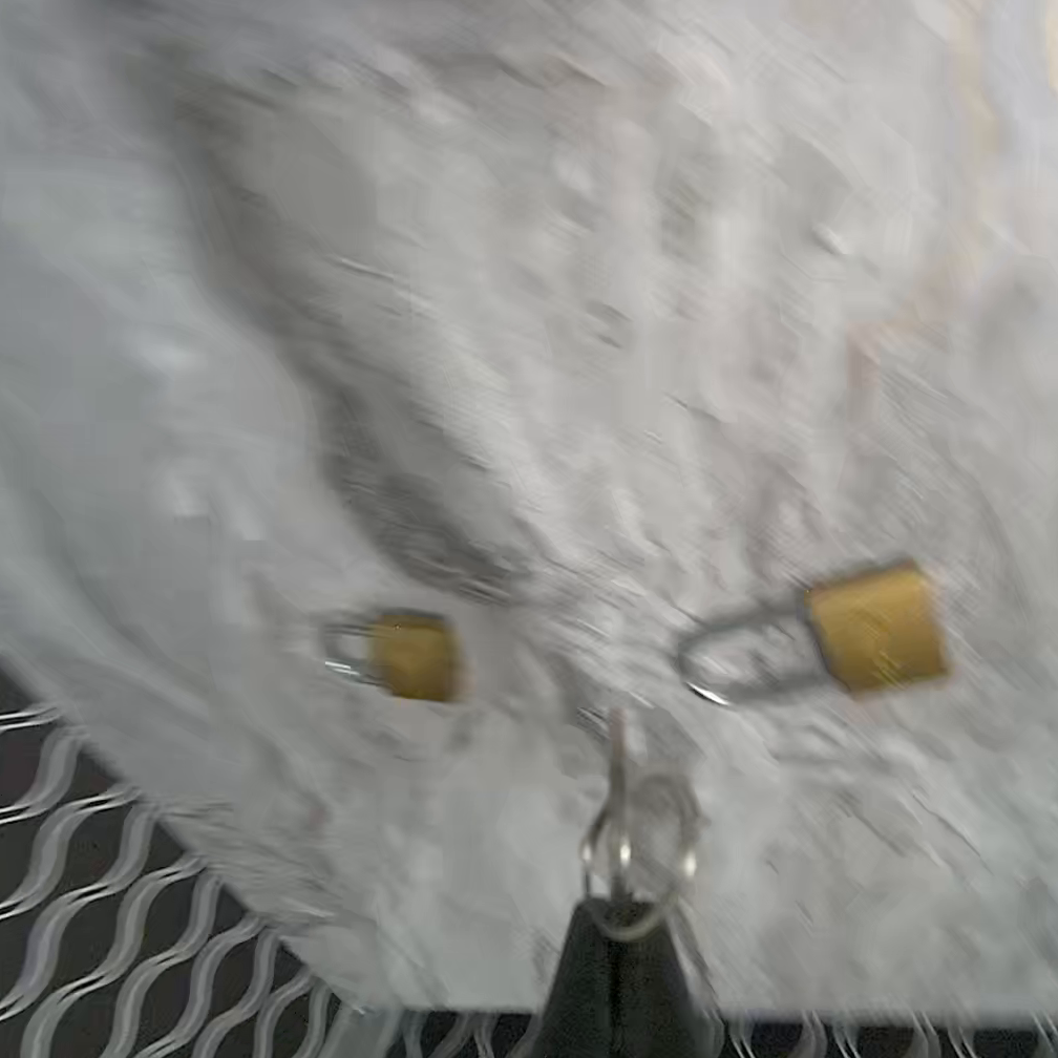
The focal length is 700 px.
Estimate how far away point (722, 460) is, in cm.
28.4
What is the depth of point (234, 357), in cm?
30.6
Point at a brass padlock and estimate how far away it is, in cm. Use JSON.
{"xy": [871, 618], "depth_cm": 29.2}
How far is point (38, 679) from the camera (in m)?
0.50
